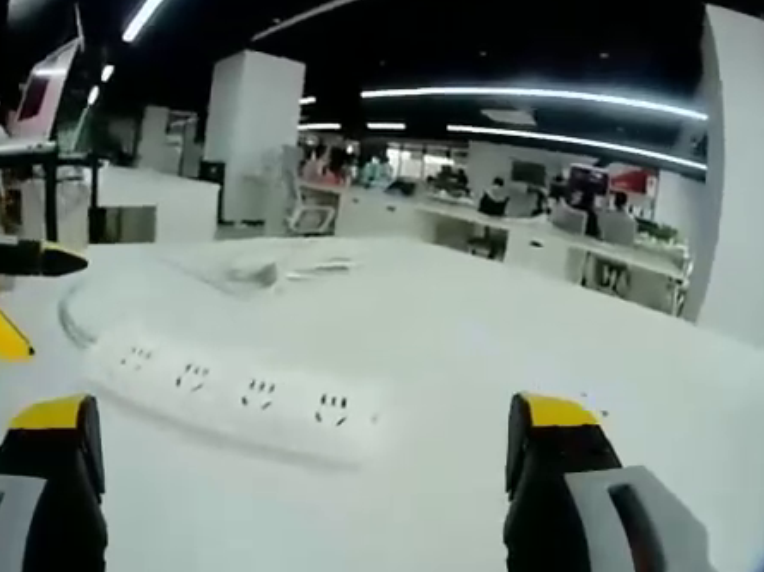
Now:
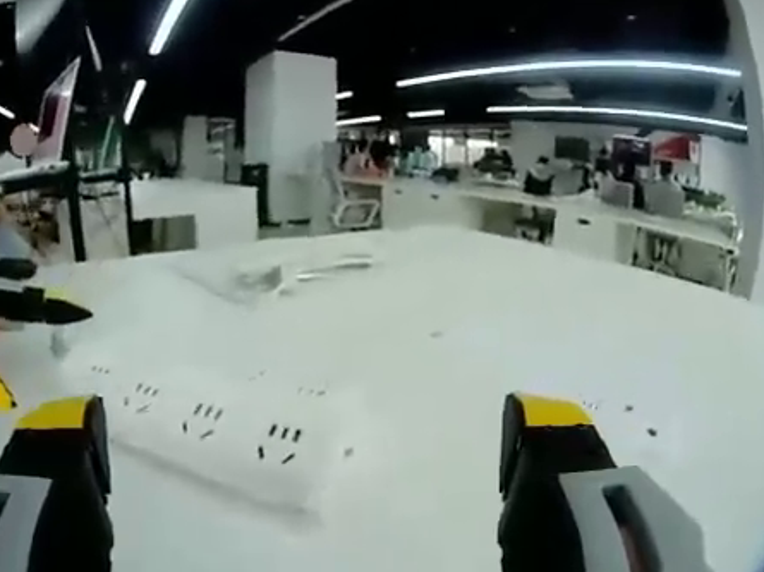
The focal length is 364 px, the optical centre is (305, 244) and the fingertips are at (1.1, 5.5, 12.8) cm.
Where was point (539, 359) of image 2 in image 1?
[523, 365]
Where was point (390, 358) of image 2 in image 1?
[384, 352]
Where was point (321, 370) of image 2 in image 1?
[322, 362]
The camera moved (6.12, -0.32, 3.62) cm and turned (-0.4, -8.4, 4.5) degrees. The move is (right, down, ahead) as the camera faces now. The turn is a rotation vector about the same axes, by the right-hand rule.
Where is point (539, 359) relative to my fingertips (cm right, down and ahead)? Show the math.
Same point in image 1: (523, 365)
Lens distortion: too large to triangulate
Depth: about 26.3 cm
Right of the camera: about 20.9 cm
Down from the camera: about 10.3 cm
From the fingertips = (right, down, depth) - fingertips = (20.9, 10.3, 26.3) - (1.1, 5.5, 12.8) = (19.8, 4.8, 13.5) cm
Is that point where the fingertips would close? no
